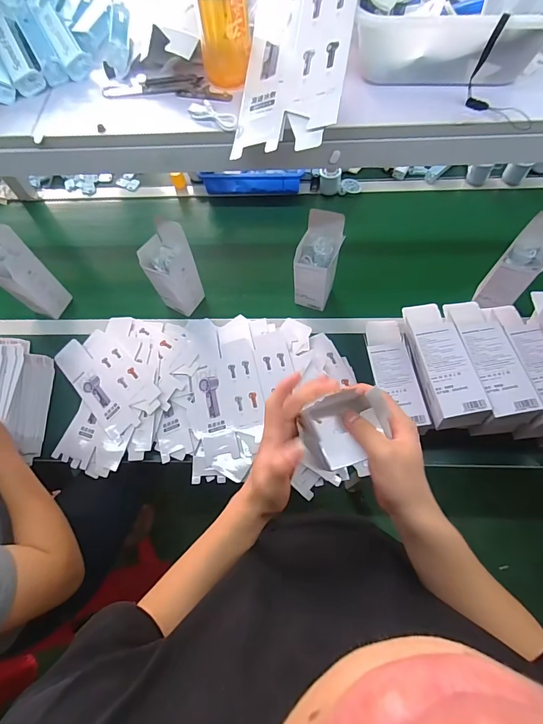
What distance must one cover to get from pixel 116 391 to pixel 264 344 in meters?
0.332

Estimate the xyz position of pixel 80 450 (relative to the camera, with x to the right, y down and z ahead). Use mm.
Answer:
(-395, 182, 776)

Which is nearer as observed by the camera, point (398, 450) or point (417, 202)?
point (398, 450)

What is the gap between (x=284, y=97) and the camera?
43.1 cm

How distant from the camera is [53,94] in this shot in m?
0.508

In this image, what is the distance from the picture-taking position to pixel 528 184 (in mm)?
967

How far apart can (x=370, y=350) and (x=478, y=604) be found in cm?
42.4

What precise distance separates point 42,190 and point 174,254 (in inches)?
24.18

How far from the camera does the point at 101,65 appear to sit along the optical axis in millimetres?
517

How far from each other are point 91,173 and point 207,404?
0.776 m

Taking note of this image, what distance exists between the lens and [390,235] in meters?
1.097

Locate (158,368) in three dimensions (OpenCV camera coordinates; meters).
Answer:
(-0.244, 0.015, 0.810)

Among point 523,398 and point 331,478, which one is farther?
point 331,478

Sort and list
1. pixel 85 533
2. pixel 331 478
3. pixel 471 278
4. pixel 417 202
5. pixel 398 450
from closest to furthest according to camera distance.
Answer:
1. pixel 398 450
2. pixel 331 478
3. pixel 85 533
4. pixel 417 202
5. pixel 471 278

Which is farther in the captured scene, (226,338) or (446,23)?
(226,338)

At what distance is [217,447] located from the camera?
74.3 cm

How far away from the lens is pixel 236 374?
2.533ft

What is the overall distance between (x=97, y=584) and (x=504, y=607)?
0.855m

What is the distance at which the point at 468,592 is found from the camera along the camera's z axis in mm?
367

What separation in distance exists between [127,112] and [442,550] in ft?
2.101

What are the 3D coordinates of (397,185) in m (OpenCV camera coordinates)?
(0.337, -0.472, 1.003)

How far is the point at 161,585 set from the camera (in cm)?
42.6

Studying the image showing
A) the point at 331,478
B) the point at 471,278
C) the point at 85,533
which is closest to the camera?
the point at 331,478
